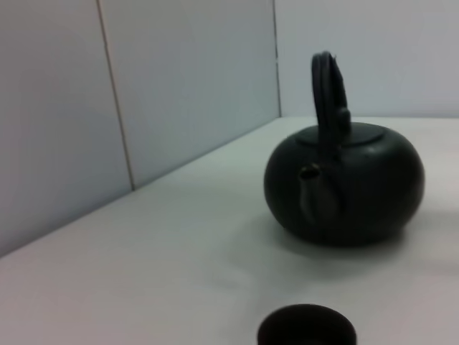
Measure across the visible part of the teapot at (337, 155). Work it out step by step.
Physical size ≈ 11.6 cm
Opposite edges: (290, 135), (423, 193)
Size in the image = sqrt((423 - 290)^2 + (193 - 135)^2) = 145 px
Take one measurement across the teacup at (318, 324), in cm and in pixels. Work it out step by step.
Physical size ≈ 4.5 cm
Opposite edges: (261, 324), (351, 324)
Size in the image = 351 - 261 = 90 px
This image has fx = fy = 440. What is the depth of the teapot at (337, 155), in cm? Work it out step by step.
Depth = focal length * physical size / size in the image = 440 * 11.6 / 145 = 35.2 cm
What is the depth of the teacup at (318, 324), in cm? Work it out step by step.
Depth = focal length * physical size / size in the image = 440 * 4.5 / 90 = 22.0 cm
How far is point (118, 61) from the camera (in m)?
0.518
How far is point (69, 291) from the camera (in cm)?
34.9
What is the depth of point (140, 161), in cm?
56.6
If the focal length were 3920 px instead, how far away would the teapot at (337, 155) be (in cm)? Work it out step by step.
Depth = focal length * physical size / size in the image = 3920 * 11.6 / 145 = 313.6 cm
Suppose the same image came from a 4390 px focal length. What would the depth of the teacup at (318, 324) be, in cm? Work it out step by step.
Depth = focal length * physical size / size in the image = 4390 * 4.5 / 90 = 219.5 cm
